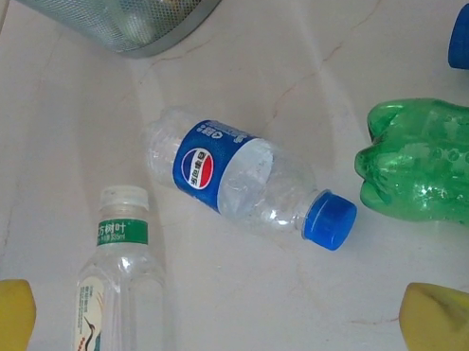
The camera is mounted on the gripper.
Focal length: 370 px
Operator: Which side of the green bottle at (440, 162), left or right in the camera view, faces away from the blue-capped Pepsi bottle at (261, 186)?
[A] left
[B] right
Robot: [B] right
Operator: Which side of the green bottle at (440, 162) is its far side from the gripper, right or left, as the camera sees it?
[A] left
[B] right
Robot: [B] right
